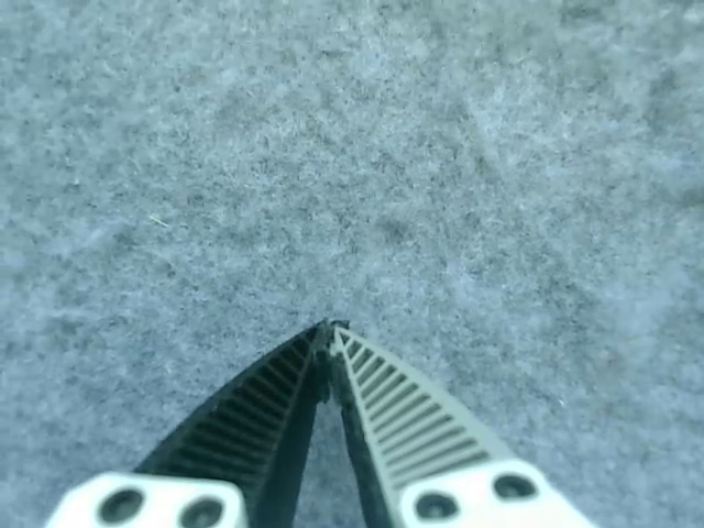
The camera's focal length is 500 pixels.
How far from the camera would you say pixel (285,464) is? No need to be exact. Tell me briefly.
Roughly 9cm.
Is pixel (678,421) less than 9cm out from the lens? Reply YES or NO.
NO.
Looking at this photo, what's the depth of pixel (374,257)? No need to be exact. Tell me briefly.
Approximately 14cm.
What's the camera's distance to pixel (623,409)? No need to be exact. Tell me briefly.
Roughly 13cm.
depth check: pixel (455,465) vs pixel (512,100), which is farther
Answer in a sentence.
Pixel (512,100) is the farther one.
